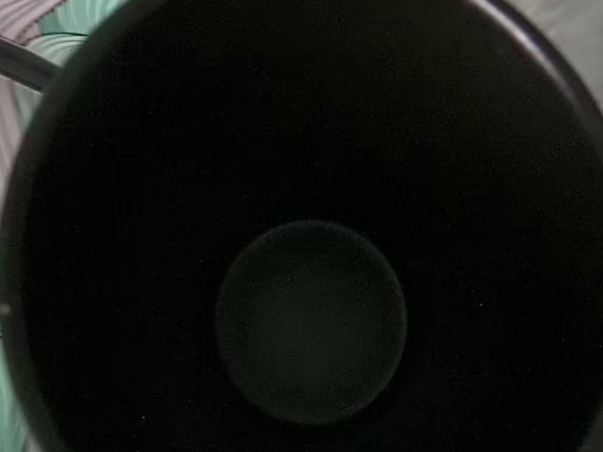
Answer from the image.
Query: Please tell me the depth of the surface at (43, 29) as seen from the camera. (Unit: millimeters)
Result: Estimated at 679 millimeters.
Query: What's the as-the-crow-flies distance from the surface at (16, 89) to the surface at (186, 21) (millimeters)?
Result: That's roughly 748 millimeters.
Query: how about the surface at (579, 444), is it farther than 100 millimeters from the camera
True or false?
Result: false
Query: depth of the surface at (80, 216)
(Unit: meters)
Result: 0.088 meters, roughly.
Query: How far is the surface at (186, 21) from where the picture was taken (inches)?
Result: It's about 3.4 inches away.
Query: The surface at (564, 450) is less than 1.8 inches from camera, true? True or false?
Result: false
